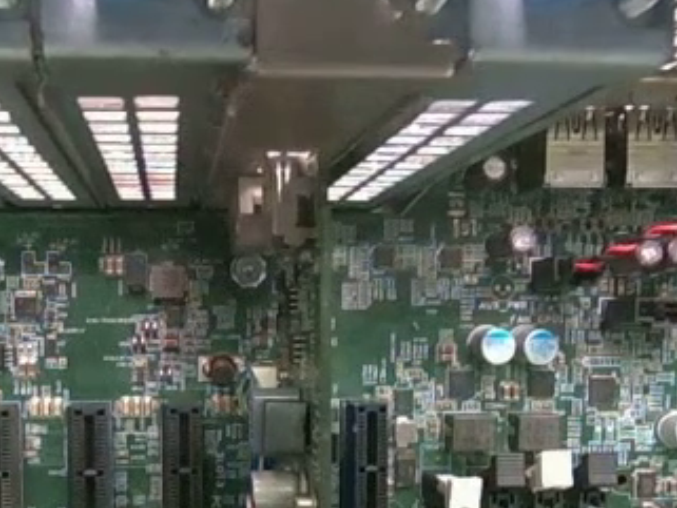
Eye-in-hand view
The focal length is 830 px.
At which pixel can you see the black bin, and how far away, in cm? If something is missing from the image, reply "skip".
skip
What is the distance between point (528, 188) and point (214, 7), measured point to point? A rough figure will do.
13 centimeters
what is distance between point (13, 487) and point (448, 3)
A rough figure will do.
14 centimeters
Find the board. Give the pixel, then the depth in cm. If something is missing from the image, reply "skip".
(98, 308), 18 centimeters
